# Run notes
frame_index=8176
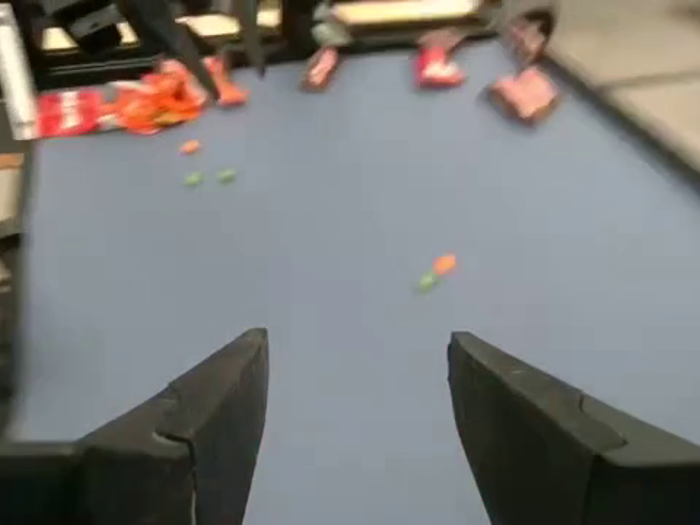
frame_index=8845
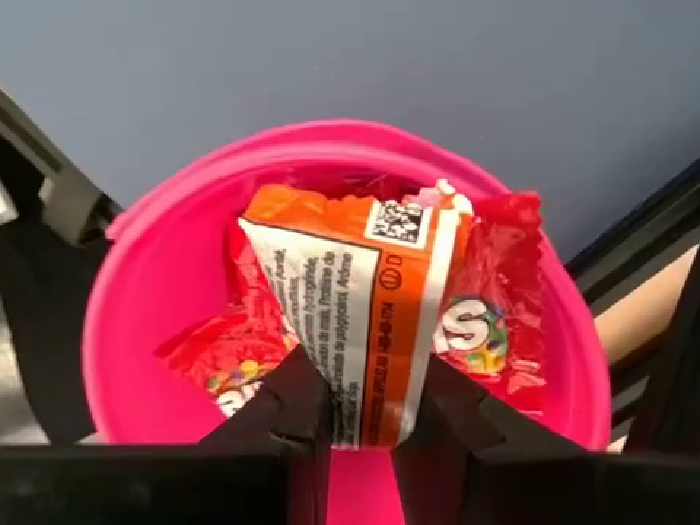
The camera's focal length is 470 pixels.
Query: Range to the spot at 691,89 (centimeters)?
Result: approx. 19.7 cm
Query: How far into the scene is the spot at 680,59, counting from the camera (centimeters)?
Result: approx. 19.5 cm
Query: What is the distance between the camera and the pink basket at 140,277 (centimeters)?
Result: approx. 13.4 cm
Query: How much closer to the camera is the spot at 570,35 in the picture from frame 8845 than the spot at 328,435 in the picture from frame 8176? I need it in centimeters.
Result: 13.9 cm
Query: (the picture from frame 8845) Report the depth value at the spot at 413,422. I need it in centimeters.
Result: approx. 8.0 cm
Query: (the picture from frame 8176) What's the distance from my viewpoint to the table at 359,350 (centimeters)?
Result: approx. 38.5 cm
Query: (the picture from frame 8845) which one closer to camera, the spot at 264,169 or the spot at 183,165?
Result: the spot at 264,169
